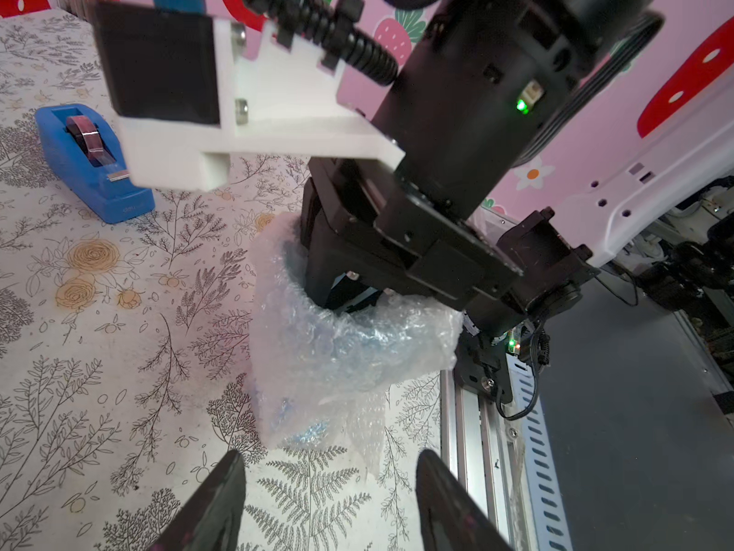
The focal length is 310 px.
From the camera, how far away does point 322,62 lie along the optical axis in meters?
0.09

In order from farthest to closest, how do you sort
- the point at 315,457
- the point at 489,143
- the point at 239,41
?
the point at 315,457, the point at 489,143, the point at 239,41

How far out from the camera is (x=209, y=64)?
0.260 feet

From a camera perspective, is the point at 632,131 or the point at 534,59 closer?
the point at 534,59

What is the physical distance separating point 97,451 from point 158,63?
0.770 feet

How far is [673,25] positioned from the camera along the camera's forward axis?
0.46m

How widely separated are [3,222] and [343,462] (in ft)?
1.17

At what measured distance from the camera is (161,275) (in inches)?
10.77

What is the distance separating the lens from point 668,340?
588mm

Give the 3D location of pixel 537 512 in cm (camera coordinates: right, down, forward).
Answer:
(15.7, 20.7, 30.0)

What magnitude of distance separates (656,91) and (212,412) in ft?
2.31

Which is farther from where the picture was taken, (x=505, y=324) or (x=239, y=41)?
(x=505, y=324)

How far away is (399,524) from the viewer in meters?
0.24

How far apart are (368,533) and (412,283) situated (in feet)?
0.68

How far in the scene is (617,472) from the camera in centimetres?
36.7

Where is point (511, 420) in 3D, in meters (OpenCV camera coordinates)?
(0.151, 0.144, 0.340)

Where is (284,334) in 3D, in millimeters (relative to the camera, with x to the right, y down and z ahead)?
(-38, 25, 136)

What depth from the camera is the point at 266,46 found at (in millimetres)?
89

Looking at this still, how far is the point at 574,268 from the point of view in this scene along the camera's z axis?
0.32 metres

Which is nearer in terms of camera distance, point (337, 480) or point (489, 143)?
point (489, 143)

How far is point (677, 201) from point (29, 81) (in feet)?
2.27

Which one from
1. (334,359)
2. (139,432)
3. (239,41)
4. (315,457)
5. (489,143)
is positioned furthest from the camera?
(315,457)

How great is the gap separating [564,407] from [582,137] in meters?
0.41
